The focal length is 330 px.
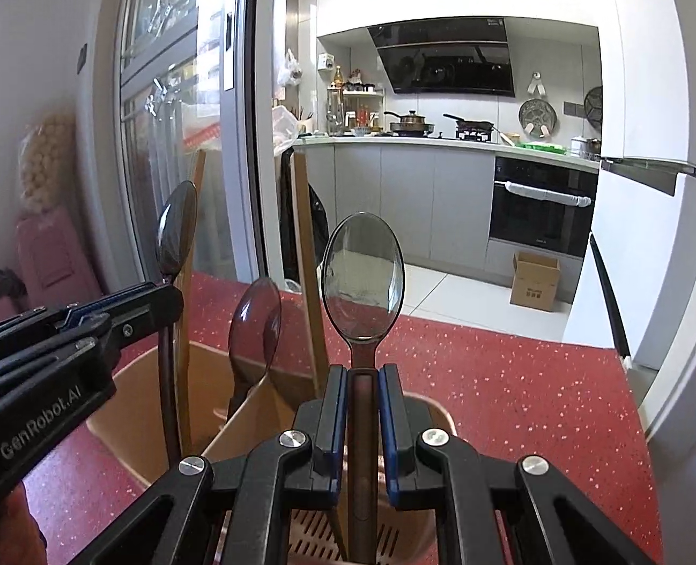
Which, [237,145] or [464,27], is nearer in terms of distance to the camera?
[237,145]

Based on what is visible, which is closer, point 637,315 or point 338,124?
point 637,315

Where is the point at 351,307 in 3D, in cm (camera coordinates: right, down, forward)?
(0.1, 1.0, 12.9)

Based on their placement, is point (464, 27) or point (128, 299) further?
point (464, 27)

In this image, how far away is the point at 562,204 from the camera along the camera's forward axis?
136.6cm

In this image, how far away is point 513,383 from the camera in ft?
0.988

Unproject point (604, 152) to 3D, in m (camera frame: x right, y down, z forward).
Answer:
(0.837, -0.441, 0.782)

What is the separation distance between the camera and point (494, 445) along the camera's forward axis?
0.234 metres

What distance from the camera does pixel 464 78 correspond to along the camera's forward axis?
1.767 metres

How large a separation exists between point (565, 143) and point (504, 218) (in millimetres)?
729

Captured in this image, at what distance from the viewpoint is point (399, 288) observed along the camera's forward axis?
5.18 inches

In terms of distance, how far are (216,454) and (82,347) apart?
0.232 feet

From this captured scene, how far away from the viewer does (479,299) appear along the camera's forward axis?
1604 millimetres

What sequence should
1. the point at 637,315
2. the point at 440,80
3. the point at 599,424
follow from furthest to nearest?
the point at 440,80 > the point at 637,315 > the point at 599,424

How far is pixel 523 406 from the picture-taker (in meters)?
0.270

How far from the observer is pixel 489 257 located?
1.709m

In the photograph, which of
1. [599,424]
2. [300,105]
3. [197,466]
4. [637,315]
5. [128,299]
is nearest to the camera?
[197,466]

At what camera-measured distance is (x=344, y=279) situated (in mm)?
132

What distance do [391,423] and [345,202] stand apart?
211.3cm

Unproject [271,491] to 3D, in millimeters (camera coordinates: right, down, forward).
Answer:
(-16, 43, 57)

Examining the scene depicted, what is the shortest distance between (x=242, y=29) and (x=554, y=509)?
0.602 meters

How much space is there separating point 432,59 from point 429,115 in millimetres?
419

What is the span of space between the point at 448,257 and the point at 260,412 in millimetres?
1844
